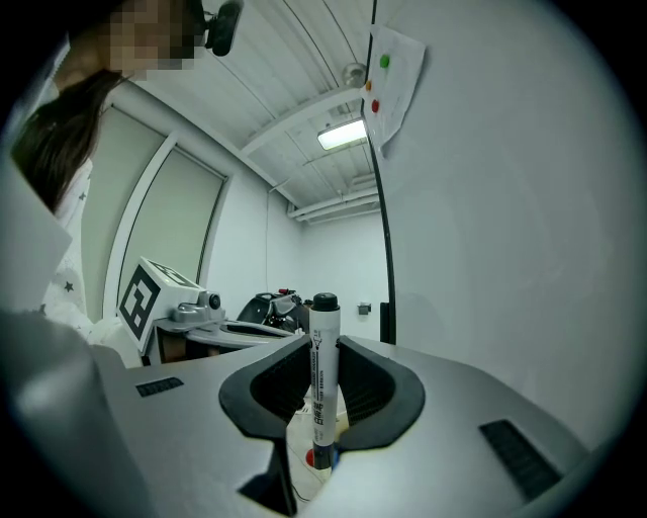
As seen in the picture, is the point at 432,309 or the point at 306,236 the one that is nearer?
the point at 432,309

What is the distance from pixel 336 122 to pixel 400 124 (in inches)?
69.03

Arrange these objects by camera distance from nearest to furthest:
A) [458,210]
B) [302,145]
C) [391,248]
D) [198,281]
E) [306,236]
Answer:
[458,210] < [391,248] < [198,281] < [302,145] < [306,236]

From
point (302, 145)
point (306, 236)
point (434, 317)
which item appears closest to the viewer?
point (434, 317)

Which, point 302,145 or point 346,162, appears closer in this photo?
point 302,145

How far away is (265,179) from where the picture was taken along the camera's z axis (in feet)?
6.298

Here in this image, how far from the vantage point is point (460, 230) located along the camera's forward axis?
9.8cm

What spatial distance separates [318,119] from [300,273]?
2.256 meters

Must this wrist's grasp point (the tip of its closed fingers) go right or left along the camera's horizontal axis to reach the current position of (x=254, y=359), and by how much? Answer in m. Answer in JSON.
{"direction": "left", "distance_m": 0.026}

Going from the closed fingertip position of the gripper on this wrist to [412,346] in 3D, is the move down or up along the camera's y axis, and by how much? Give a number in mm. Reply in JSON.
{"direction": "down", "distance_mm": 59}

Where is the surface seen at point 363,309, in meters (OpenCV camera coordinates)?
(0.555, 0.731, 2.077)

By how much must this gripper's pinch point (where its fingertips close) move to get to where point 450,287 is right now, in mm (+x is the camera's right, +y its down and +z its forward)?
(118, -27, 4)

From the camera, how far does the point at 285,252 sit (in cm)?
237.5

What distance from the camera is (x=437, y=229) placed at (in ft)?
0.424

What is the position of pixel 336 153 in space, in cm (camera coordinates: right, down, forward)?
(15.1, -135.3, 175.1)

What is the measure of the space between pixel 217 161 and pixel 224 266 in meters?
1.250

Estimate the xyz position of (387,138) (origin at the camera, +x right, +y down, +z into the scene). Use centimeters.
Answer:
(10.8, -20.5, 21.1)

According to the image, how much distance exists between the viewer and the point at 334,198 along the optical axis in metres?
2.125

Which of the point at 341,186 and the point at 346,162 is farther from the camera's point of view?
the point at 341,186

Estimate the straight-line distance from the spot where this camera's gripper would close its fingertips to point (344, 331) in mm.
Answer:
2302

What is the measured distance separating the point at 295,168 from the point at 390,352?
2379mm

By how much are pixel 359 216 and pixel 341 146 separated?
1.146 meters

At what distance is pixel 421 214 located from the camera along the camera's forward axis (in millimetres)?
156

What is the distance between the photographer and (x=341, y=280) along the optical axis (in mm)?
2344

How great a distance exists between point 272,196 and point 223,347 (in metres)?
2.458

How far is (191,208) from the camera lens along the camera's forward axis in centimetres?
130.6

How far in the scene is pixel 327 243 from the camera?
260.2cm
